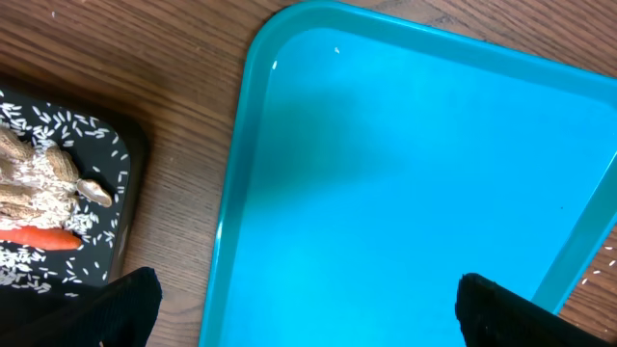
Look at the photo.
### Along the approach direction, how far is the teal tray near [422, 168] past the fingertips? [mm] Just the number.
146

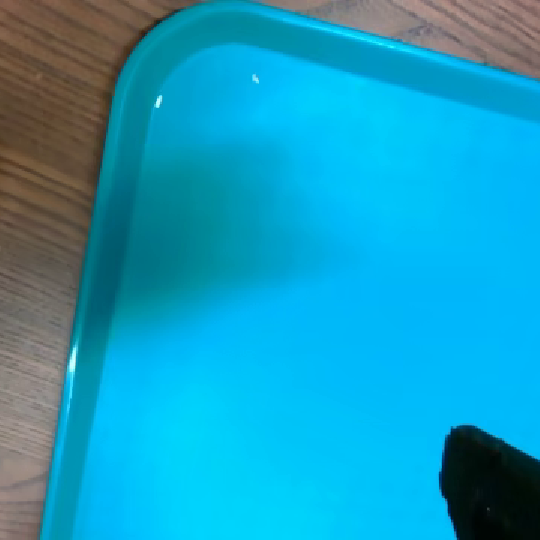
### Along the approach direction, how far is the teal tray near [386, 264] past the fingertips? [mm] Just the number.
146

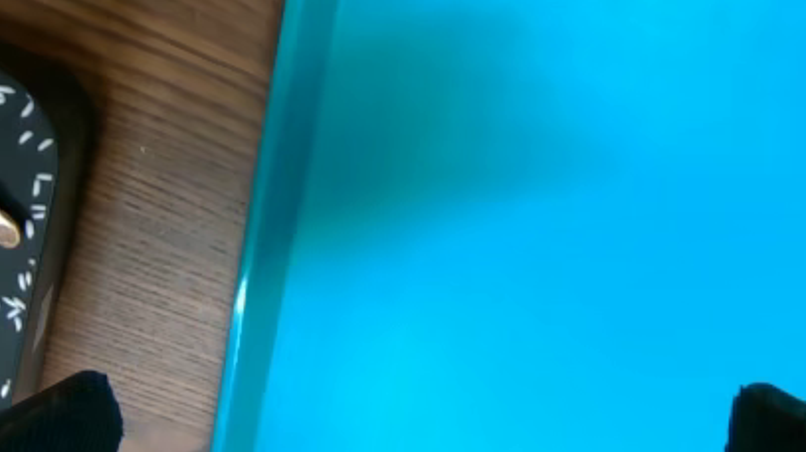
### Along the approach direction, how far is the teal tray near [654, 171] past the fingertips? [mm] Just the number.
146

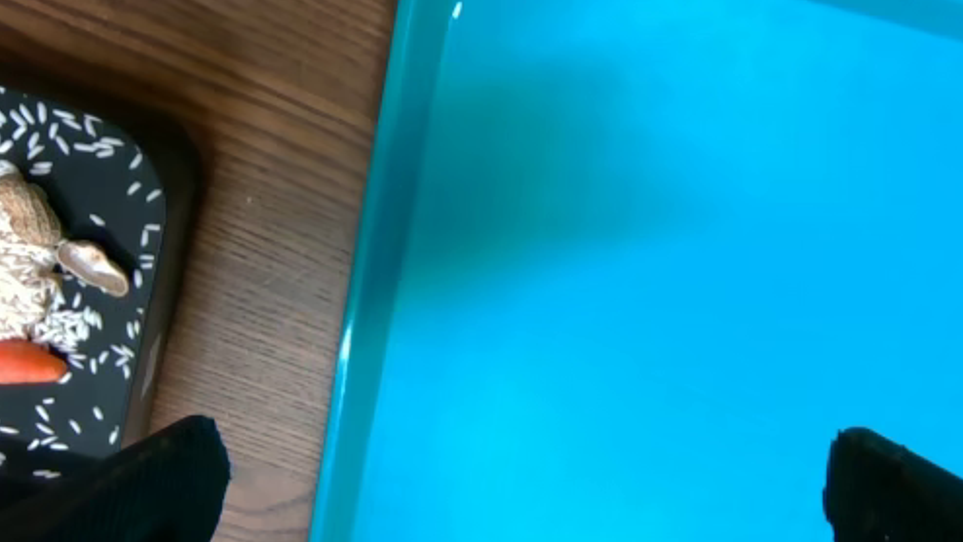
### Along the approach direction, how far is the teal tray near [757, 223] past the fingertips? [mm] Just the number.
145

